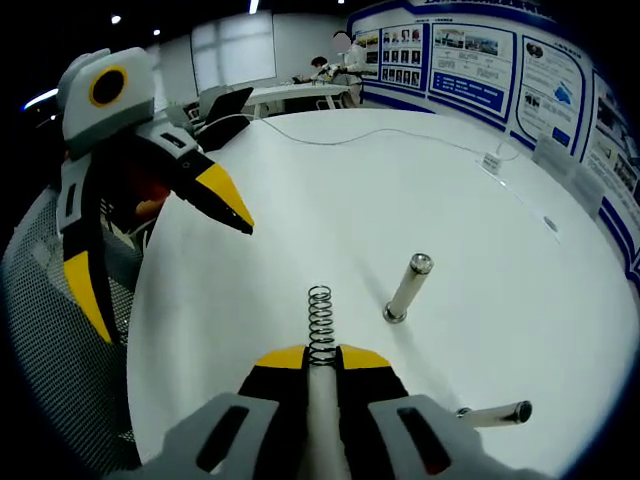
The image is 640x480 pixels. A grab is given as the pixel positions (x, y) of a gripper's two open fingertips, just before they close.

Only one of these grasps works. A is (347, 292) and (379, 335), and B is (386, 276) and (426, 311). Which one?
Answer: B

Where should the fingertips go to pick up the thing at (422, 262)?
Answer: [[388, 276], [424, 313]]

